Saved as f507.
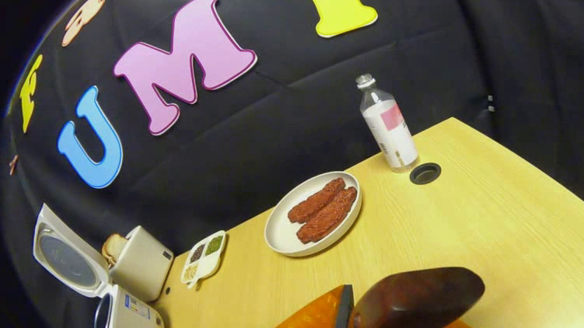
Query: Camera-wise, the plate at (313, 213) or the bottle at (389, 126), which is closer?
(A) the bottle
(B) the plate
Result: A
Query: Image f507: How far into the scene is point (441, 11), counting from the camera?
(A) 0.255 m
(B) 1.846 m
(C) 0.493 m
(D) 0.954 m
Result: C
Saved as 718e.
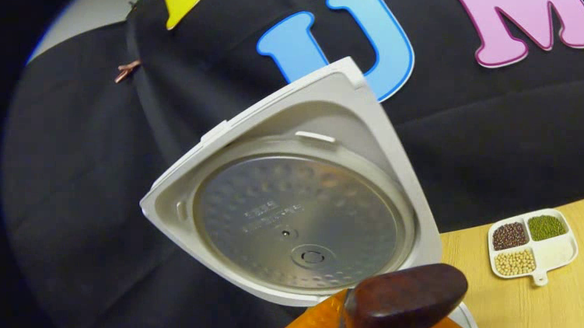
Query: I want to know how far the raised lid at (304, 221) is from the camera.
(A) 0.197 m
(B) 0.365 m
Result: A
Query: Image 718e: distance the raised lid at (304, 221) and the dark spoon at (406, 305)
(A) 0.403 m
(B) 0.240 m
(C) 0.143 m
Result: C
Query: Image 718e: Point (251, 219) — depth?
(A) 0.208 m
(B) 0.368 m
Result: A
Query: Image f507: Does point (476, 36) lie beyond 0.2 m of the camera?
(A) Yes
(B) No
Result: A
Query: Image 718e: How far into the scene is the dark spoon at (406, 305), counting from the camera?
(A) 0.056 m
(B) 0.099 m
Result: A
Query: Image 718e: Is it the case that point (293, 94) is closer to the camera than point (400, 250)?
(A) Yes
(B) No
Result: A
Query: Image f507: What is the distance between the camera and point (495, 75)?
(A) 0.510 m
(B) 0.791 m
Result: A
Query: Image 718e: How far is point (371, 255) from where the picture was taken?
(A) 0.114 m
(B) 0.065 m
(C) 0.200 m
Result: C
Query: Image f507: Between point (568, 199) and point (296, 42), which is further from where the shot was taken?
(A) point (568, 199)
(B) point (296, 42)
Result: B
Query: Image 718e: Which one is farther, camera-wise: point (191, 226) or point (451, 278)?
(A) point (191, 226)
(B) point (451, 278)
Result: A
